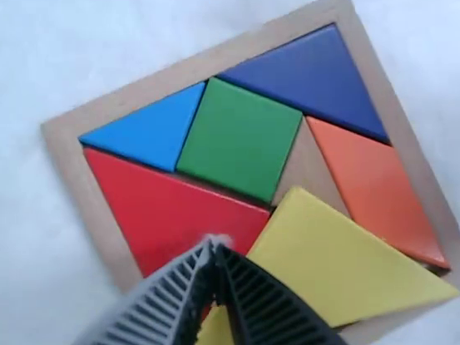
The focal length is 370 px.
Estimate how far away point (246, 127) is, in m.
0.131
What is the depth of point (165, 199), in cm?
12.9
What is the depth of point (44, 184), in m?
0.136
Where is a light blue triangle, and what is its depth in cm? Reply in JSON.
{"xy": [148, 133], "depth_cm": 12.9}
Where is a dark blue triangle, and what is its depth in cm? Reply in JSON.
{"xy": [310, 71], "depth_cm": 13.5}
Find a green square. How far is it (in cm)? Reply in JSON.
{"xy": [239, 138], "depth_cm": 13.1}
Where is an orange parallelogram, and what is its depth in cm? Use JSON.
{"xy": [378, 187], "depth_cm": 13.5}
